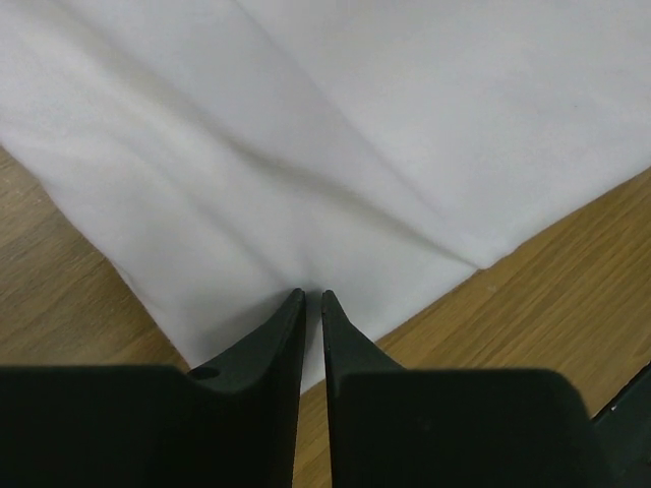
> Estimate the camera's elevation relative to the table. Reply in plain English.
It's 13.8 cm up.
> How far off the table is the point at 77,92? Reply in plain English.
It's 0.0 cm up.
